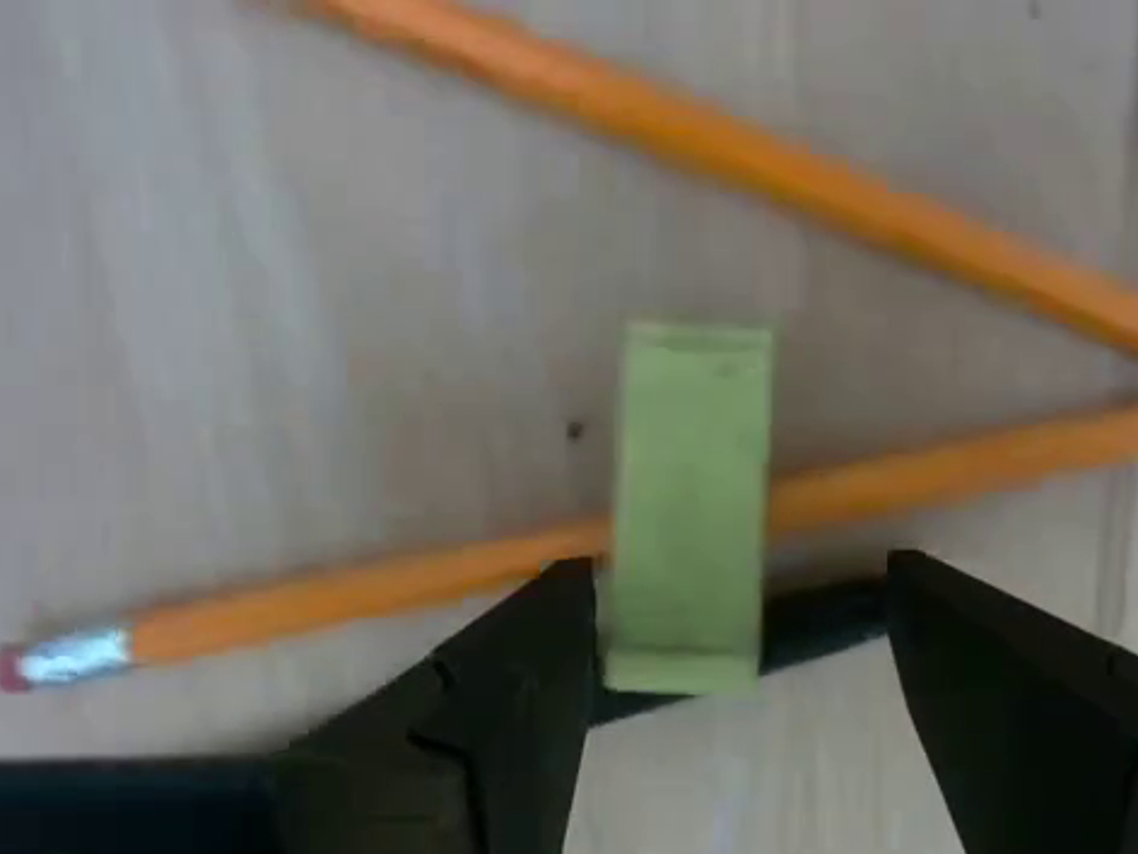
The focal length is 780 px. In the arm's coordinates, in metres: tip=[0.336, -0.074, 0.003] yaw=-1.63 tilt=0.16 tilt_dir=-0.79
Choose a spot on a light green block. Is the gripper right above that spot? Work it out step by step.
Light green block: at (688, 495)
Going straight down, the gripper lands at: (734, 578)
Gap right in the image ≈ -0.007 m
Gap up in the image ≈ 0.013 m
Image right, in the arm's axes = (cos(yaw), sin(yaw)) = (cos(-1.63), sin(-1.63)) = (-0.059, -0.998)
Image up, in the arm's axes = (-sin(yaw), cos(yaw)) = (0.998, -0.059)
Move = gap right * image right + gap up * image up = -0.007 * (-0.059, -0.998) + 0.013 * (0.998, -0.059) = (0.013, 0.006) m
New position = tip + move = (0.336, -0.074) + (0.013, 0.006) = (0.349, -0.068) m
Length of the move = sqrt(0.013^2 + 0.006^2) = 0.014 m
Lined up (within 0.02 m)? 0.014 < 0.02, so yes
